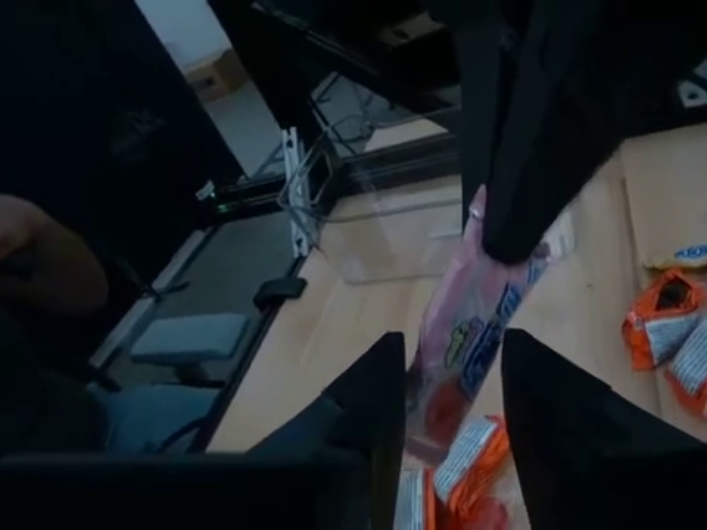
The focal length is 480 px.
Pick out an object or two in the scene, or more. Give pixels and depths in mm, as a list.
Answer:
- pink-and-yellow wrapped candy (469, 331): 108 mm

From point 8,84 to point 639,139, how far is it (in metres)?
2.31

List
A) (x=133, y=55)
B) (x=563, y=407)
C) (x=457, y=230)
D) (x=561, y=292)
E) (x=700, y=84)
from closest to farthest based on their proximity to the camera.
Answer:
(x=563, y=407) < (x=561, y=292) < (x=457, y=230) < (x=700, y=84) < (x=133, y=55)

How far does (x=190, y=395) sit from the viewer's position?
74.5cm

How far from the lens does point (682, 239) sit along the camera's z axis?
33.9cm

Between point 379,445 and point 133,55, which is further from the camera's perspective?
point 133,55

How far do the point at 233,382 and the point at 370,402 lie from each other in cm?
40.7

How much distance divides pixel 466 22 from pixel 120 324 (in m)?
2.71

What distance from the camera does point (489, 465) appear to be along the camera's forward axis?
26.8cm

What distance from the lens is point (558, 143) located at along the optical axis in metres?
0.10

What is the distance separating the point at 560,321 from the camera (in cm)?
33.6

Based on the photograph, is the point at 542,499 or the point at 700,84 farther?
the point at 700,84

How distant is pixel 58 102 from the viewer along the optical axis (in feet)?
7.13

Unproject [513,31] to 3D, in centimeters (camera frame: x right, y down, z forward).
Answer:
(3.9, -5.6, 11.2)

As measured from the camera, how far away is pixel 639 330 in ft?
0.94

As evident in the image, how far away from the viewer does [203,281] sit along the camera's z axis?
2486mm

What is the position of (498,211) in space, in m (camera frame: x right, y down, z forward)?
(0.032, -0.012, 0.102)

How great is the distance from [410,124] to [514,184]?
0.59 m
